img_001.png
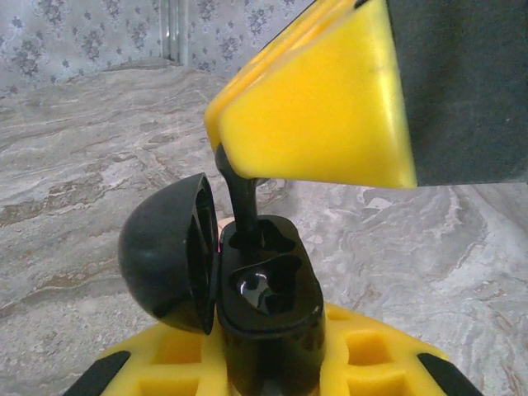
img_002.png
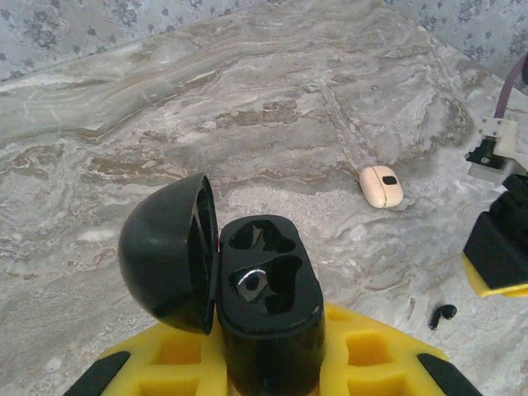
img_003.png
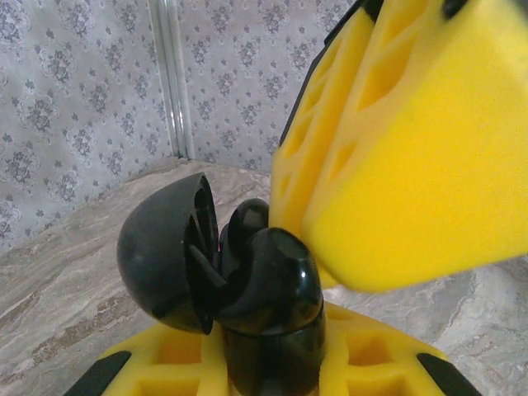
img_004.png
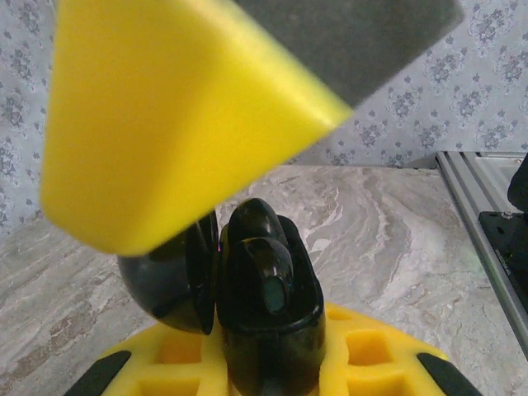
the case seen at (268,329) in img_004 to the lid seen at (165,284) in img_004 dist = 1.8 cm.
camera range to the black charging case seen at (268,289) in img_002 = 7.3 cm.
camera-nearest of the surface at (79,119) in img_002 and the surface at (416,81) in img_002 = The surface at (79,119) in img_002.
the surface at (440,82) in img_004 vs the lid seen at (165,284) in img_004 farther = The surface at (440,82) in img_004.
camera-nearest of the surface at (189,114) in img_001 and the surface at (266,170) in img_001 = The surface at (266,170) in img_001.
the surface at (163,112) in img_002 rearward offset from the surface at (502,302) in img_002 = 7.2 cm.
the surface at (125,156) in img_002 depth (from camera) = 37.2 cm.
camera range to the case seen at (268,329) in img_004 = 5.3 cm.
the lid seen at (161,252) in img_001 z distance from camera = 5.5 cm.
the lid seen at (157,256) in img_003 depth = 5.9 cm.
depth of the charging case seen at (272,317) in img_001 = 5.7 cm.
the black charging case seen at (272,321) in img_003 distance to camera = 5.5 cm.
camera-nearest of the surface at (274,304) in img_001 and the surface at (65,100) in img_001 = The surface at (274,304) in img_001.
